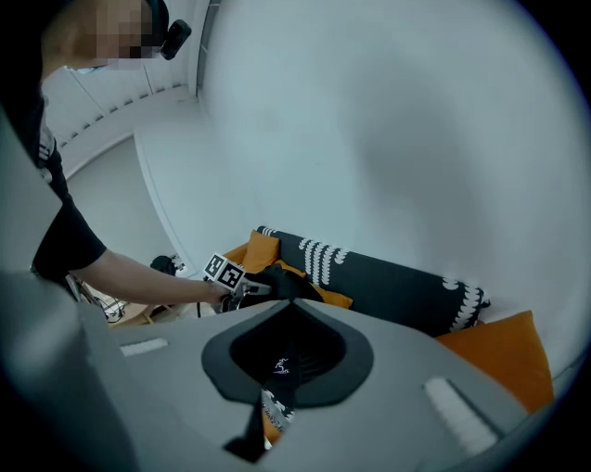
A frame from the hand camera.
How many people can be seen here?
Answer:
Just one.
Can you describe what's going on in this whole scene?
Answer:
Seen through a fisheye lens, someone in dark clothing reaches toward a sofa holding a device with black-and-white square markers on it. The sofa has orange cushions and a dark cover with white patterns, and it stands against a plain pale wall. Part of the gripper fills the bottom of the view.
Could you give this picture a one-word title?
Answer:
Lounge
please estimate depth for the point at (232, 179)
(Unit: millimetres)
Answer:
Roughly 1392 mm
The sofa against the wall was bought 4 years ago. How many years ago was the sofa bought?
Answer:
The sofa was bought 4 years ago.
